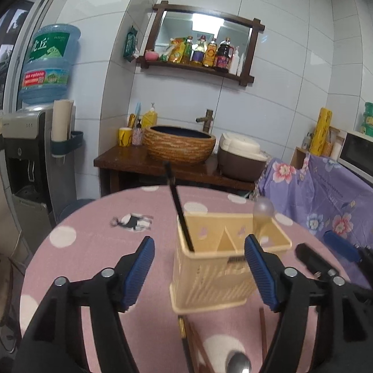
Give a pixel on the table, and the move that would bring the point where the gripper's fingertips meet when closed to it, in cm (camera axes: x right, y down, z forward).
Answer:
(90, 247), offset (-21.3, 8.4, 18.5)

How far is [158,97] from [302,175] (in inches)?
39.53

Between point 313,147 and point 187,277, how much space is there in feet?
4.102

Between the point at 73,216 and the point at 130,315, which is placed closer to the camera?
the point at 130,315

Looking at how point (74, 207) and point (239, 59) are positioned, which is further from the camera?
point (239, 59)

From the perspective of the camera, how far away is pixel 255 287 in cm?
22.7

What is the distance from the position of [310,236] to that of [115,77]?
1.114 meters

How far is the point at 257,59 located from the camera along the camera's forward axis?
915 mm

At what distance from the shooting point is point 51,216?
66.6 cm

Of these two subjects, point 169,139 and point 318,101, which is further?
point 318,101

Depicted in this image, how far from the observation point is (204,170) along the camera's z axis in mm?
844

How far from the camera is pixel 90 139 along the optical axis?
779 millimetres

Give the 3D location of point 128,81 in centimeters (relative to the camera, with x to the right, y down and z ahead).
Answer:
(-37.6, -65.6, 91.3)

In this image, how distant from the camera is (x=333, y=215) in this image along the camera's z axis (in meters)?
0.693

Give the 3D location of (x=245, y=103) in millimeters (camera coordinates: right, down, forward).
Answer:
(396, -576, 1065)

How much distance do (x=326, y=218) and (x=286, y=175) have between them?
0.364m

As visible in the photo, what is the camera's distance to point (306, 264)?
120mm

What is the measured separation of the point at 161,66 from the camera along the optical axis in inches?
37.41
